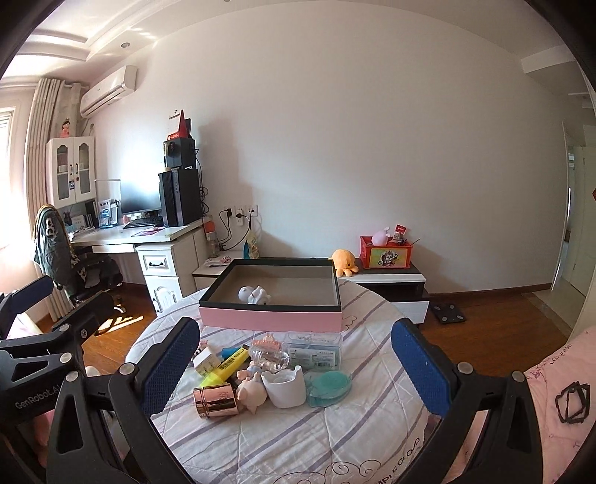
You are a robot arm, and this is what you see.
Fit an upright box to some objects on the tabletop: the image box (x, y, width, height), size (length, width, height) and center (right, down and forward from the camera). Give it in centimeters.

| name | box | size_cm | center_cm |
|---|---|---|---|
| rose gold metallic cup | [193, 383, 46, 35] | [5.3, 3.2, 3.9] | [-10.3, 20.7, 22.6] |
| white plastic holder | [261, 365, 45, 43] | [5.2, 3.9, 4.6] | [-1.6, 19.2, 25.7] |
| small white box | [193, 346, 28, 31] | [3.8, 3.7, 3.8] | [-14.1, 18.7, 29.4] |

